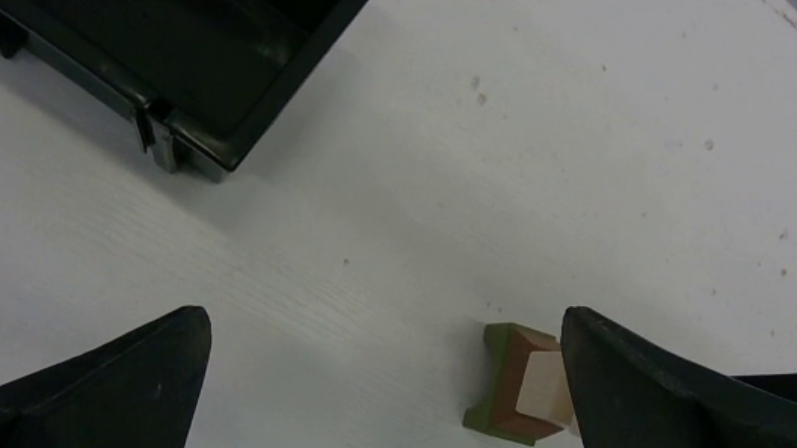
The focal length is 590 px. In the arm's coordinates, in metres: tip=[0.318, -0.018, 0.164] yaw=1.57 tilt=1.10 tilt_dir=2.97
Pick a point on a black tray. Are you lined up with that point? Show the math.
Black tray: pixel (189, 5)
Where the gripper would land if lowered straight down: (286, 368)
Error right in the image: about -0.063 m
Error up in the image: about 0.183 m
Image right, in the arm's axes = (cos(yaw), sin(yaw)) = (cos(1.57), sin(1.57)) = (0.001, 1.000)
Image up, in the arm's axes = (-sin(yaw), cos(yaw)) = (-1.000, 0.001)
Move = error right * image right + error up * image up = -0.063 * (0.001, 1.000) + 0.183 * (-1.000, 0.001) = (-0.183, -0.063) m
Target = tip + move = (0.318, -0.018) + (-0.183, -0.063) = (0.135, -0.081) m
Distance to move = sqrt((-0.183)^2 + (-0.063)^2) = 0.194 m
Lined up (within 0.02 m)? 0.194 >= 0.02, so no
